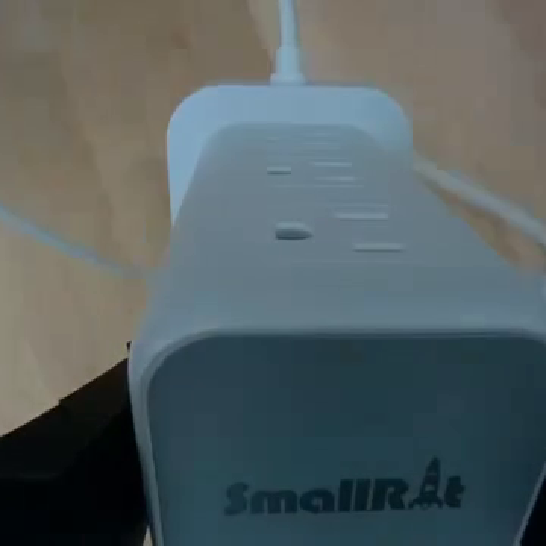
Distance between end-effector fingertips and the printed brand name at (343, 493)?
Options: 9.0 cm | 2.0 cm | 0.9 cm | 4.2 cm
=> 4.2 cm
